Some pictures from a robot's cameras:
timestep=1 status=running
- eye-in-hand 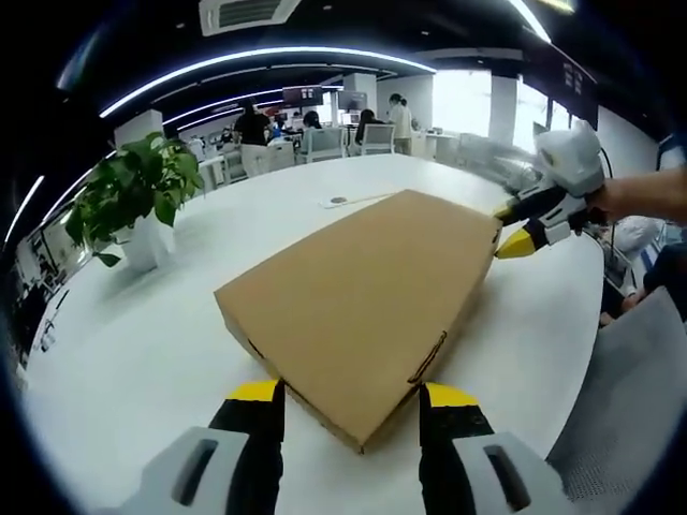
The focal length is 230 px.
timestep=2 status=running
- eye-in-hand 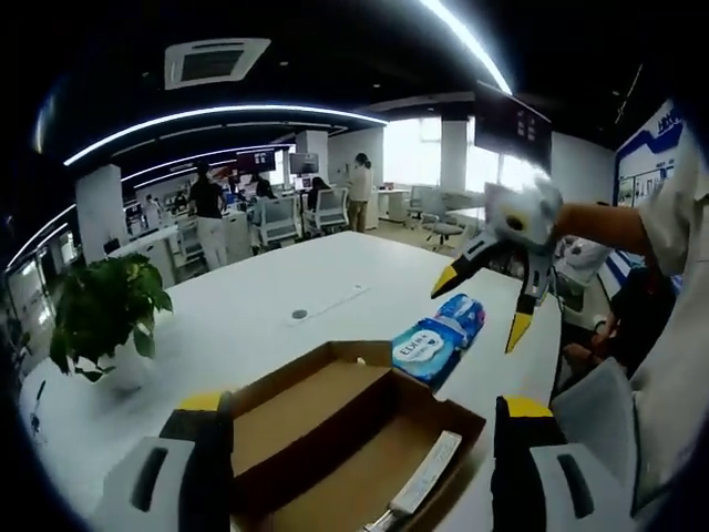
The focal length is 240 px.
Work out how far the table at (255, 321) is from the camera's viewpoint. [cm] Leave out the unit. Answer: 55.9
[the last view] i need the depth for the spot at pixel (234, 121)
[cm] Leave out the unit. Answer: 328.0
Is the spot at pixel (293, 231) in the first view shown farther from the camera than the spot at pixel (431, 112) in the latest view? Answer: no
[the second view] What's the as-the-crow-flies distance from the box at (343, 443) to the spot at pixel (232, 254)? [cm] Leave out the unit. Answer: 292.4
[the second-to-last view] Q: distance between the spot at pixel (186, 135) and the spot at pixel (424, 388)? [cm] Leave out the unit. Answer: 697.3
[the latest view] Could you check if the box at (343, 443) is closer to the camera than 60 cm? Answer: yes
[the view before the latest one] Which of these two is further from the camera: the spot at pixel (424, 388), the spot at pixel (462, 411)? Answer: spot at pixel (424, 388)
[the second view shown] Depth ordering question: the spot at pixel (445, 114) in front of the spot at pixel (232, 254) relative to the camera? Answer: no
